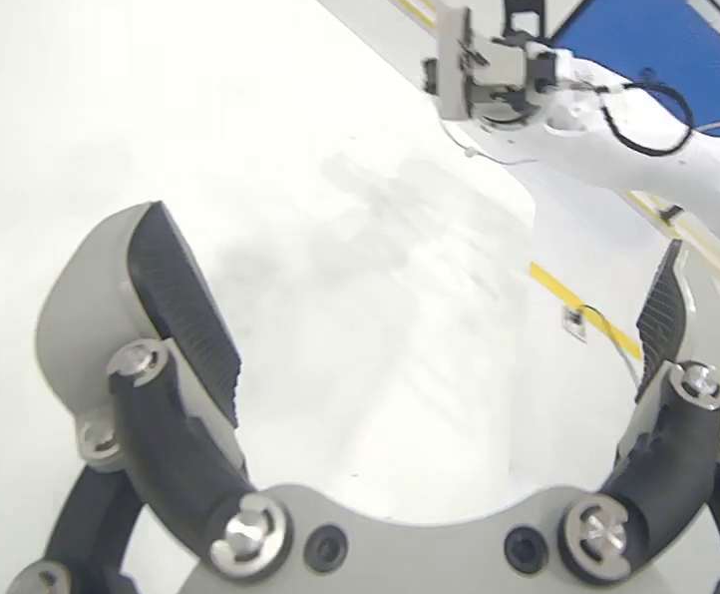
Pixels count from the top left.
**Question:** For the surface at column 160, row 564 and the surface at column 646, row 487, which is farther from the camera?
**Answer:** the surface at column 160, row 564

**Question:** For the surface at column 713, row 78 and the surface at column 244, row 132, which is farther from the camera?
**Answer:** the surface at column 713, row 78

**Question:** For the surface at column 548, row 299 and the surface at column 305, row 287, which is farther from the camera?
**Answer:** the surface at column 548, row 299

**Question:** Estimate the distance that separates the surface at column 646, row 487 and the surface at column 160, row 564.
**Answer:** approximately 24.6 centimetres

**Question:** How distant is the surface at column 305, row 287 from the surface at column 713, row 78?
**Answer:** approximately 346.3 centimetres

